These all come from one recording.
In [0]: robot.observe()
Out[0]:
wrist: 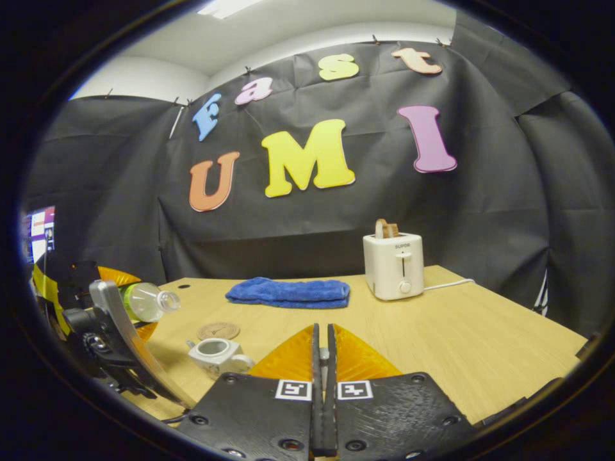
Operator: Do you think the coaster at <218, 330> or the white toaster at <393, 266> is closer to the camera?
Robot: The coaster is closest.
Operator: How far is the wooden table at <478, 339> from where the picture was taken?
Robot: I'd estimate 7.0 inches.
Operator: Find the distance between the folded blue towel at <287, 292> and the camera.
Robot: Roughly 19.4 inches.
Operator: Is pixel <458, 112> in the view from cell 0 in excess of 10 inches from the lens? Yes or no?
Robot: Yes
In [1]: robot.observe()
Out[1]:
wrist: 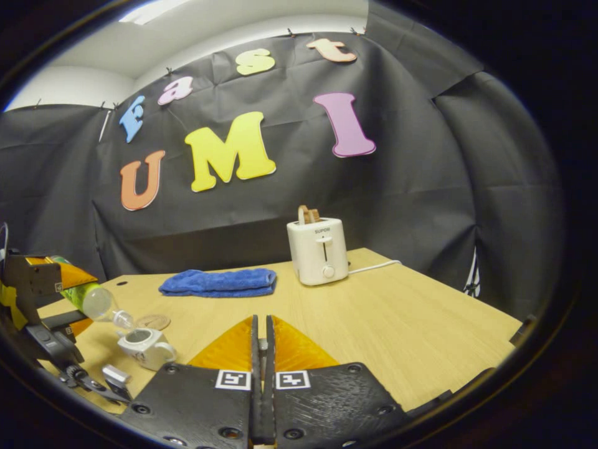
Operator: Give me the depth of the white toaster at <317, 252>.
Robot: Close to 17.8 inches.
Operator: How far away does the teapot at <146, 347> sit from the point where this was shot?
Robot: Roughly 5.3 inches.
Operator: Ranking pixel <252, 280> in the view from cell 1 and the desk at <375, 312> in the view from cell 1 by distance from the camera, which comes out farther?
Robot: The more distant is pixel <252, 280> in the view from cell 1.
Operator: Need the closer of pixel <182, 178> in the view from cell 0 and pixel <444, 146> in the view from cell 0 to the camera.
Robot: Pixel <444, 146> in the view from cell 0.
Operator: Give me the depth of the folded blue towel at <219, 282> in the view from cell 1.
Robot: Approximately 17.9 inches.
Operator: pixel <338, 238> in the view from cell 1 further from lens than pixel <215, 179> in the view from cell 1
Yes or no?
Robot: No
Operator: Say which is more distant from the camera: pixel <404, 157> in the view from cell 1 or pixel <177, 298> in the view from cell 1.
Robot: Pixel <404, 157> in the view from cell 1 is more distant.
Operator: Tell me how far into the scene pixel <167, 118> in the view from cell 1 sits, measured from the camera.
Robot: Maybe 28.8 inches.
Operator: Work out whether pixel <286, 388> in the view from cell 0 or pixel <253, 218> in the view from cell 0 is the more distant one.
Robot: Pixel <253, 218> in the view from cell 0 is further away.
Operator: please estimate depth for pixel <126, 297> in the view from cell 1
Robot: Somewhere near 16.0 inches.
